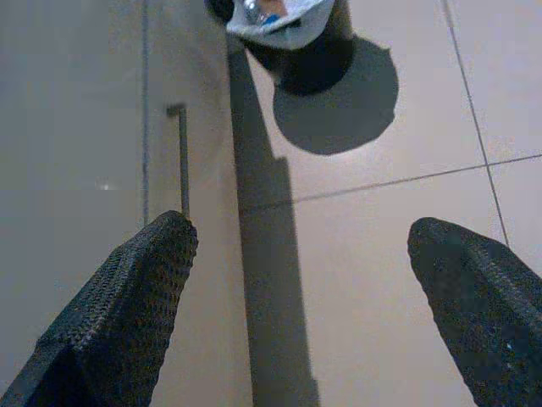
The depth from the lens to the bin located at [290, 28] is 53.0 cm.
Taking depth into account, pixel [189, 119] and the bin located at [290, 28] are 21.2 cm apart.
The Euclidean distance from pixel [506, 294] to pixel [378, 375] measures 67.2 cm.
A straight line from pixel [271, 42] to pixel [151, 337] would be 57.0 cm long.
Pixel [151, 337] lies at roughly 7.3 cm from the camera.
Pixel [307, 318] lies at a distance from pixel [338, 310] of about 6.5 cm.
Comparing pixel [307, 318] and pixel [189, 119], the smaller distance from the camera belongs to pixel [189, 119].
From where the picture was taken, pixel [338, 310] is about 68.8 cm away.
